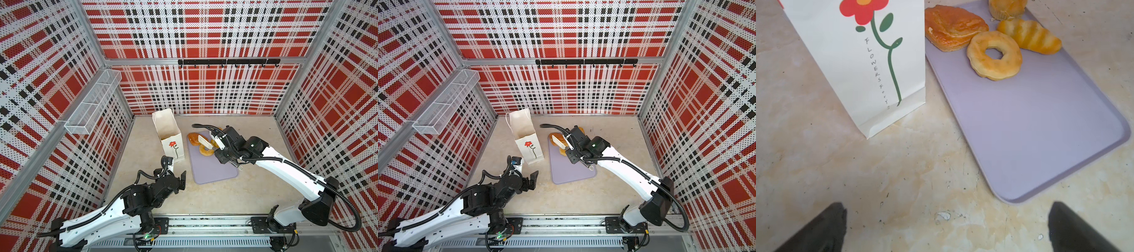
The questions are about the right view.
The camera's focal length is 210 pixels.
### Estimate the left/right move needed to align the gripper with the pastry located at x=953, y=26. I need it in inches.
0.7 in to the right, approximately.

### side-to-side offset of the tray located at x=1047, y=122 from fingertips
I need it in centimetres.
17.1 cm to the right, more or less.

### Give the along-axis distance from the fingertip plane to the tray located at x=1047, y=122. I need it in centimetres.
23.1 cm in the pointing direction.

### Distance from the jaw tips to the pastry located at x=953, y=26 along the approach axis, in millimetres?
Approx. 339 mm.

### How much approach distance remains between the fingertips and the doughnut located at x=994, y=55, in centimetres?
Roughly 33.7 cm.

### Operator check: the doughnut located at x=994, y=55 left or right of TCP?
Confirmed: right.

